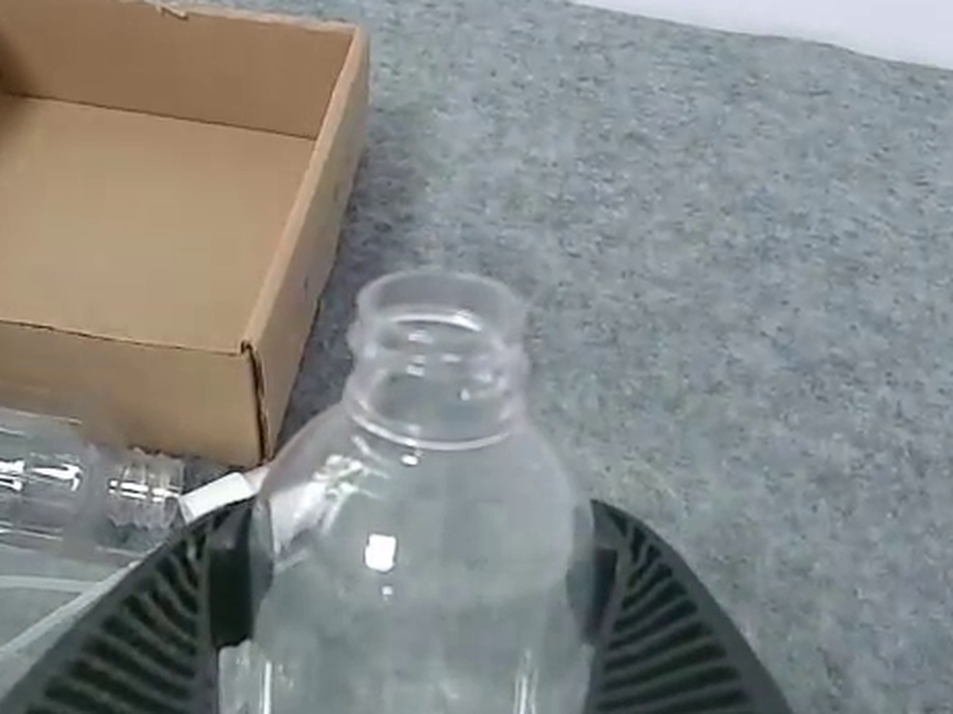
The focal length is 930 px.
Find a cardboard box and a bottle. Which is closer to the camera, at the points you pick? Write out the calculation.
Cardboard box: pixel (75, 190), depth ≈ 33.7 cm
Bottle: pixel (423, 525), depth ≈ 11.4 cm
Depths: 11.4 < 33.7
Closer: bottle
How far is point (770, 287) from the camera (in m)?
0.33
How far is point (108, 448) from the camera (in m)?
0.25
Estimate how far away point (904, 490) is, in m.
0.28
